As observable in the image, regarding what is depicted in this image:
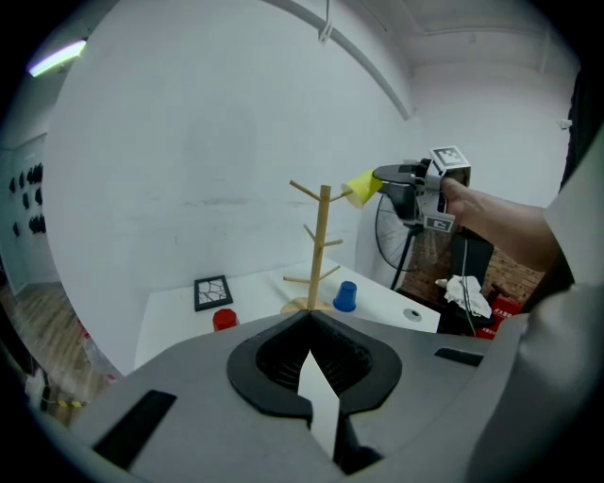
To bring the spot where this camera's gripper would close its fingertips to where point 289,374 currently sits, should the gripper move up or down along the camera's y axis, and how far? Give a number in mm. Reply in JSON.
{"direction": "down", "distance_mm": 33}

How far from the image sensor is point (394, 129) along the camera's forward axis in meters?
0.972

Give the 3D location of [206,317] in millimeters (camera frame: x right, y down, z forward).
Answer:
(-265, 205, 312)

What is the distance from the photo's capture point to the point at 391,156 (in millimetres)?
1013

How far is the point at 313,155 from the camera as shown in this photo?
1.913 ft

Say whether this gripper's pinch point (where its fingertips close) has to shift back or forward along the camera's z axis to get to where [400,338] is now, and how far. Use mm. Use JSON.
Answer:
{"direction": "back", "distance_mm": 54}

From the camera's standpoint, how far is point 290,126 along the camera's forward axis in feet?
1.568

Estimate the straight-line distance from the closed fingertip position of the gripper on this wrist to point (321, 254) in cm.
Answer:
20.5

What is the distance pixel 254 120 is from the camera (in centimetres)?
39.4

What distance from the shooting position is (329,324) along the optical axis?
8.5 centimetres

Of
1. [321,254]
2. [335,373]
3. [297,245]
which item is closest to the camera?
[335,373]

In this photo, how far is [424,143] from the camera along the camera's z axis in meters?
1.126

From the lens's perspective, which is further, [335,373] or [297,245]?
[297,245]

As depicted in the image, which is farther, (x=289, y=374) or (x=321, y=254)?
(x=321, y=254)

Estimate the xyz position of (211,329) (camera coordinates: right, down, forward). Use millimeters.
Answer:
(-229, 218, 282)

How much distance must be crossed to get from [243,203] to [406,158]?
1713mm

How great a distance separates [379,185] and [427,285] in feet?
6.284

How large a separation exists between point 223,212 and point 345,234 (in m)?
0.698

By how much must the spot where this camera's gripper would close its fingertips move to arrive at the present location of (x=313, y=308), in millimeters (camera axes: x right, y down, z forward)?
(16, 124, 248)

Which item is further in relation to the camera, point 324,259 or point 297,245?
point 324,259

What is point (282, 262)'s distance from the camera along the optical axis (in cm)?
64.2

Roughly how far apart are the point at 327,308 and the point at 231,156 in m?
0.575

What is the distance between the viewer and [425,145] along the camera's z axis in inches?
44.33

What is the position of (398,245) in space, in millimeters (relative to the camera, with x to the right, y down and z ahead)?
(722, 33, 983)

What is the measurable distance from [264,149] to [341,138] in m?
0.441

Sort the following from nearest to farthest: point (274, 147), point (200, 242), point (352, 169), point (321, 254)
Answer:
point (321, 254), point (200, 242), point (274, 147), point (352, 169)

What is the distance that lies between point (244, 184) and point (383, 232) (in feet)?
2.758
